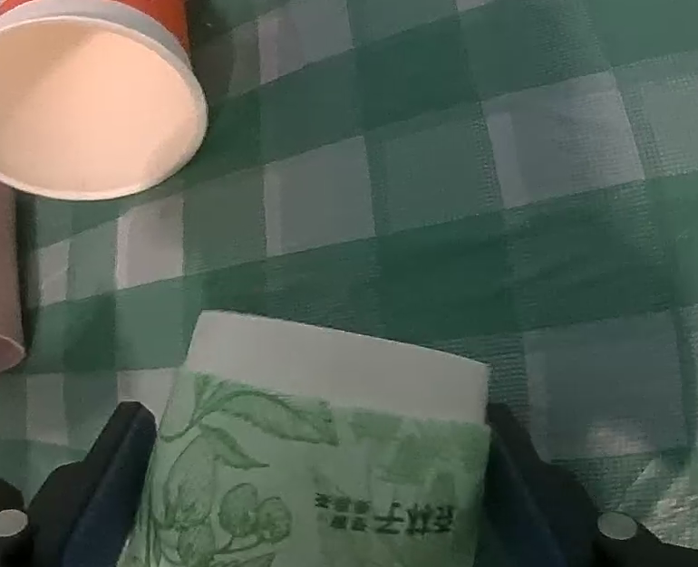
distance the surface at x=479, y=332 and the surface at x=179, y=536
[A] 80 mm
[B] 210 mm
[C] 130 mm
[A]
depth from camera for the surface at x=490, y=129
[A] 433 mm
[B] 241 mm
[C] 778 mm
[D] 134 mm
[D]
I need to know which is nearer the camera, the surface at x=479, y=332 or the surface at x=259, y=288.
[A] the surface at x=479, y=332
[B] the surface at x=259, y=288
[A]
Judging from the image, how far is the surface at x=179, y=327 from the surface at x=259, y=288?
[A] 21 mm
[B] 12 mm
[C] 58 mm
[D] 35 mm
[D]
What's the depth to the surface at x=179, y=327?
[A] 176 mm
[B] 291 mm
[A]
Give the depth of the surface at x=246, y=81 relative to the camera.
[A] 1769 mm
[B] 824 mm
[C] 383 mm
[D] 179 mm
[D]
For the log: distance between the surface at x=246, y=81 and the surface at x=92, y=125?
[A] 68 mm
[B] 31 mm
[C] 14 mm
[A]
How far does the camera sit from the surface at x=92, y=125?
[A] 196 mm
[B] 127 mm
[A]
